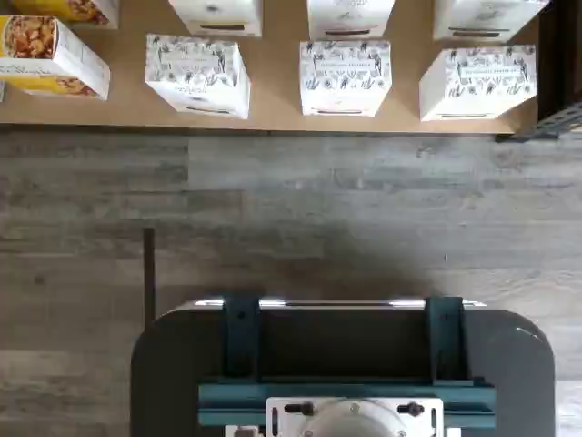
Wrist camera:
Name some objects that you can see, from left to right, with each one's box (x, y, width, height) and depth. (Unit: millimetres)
1. yellow cereal box: [0, 15, 110, 85]; 727 mm
2. white floral box: [146, 34, 105, 85]; 738 mm
3. white floral box: [300, 41, 92, 76]; 736 mm
4. white floral box: [420, 46, 117, 75]; 727 mm

